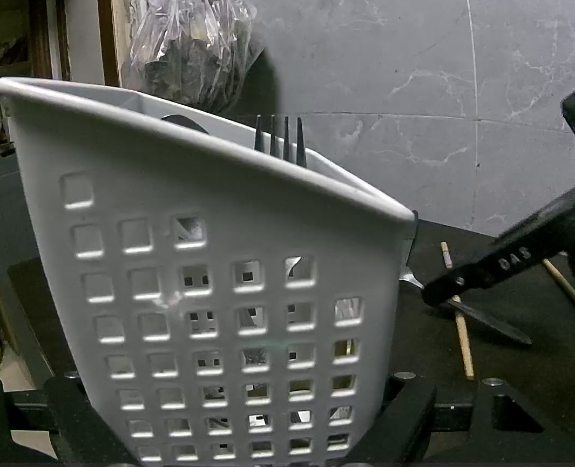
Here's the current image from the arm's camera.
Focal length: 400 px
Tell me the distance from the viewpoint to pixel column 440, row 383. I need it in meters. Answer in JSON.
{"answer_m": 0.224}
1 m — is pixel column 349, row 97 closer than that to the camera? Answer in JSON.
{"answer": true}
